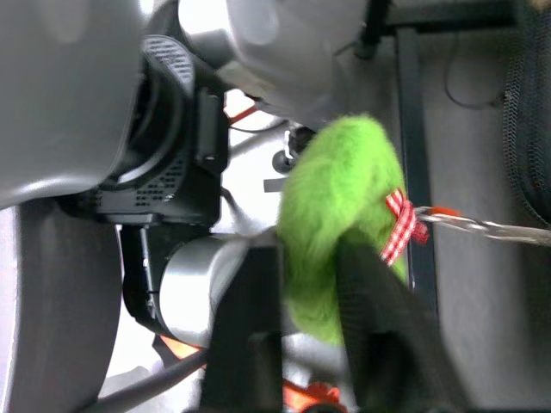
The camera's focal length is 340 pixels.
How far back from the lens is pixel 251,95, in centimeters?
Its depth is about 32.3 cm.
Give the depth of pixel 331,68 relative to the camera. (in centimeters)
Maybe 38.7 cm.
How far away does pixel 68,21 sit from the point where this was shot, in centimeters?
9.5 cm from the camera.
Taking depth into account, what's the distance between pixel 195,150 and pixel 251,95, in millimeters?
That's roughly 166 mm.
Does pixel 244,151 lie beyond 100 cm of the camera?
no
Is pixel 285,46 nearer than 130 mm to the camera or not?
no
